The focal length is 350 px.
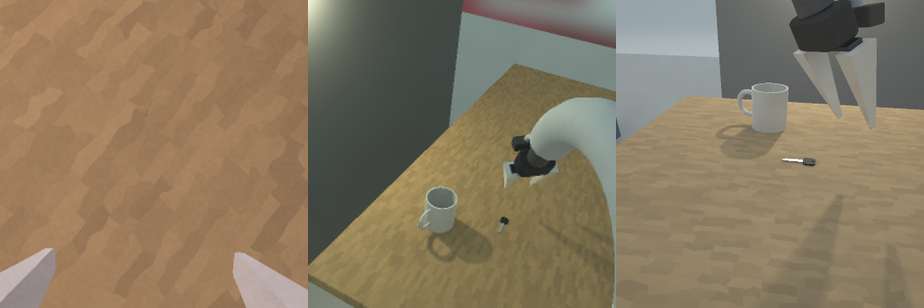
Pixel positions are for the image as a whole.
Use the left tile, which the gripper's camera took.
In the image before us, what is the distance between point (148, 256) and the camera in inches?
7.52

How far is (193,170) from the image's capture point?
0.699 feet

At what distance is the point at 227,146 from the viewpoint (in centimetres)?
22.2

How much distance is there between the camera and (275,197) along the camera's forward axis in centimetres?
21.5

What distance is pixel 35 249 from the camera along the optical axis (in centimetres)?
18.3

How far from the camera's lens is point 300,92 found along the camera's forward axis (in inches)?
9.55

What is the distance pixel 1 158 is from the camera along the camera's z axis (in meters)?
0.20

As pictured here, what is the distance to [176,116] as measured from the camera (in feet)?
0.73

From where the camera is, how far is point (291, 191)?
21.8 cm
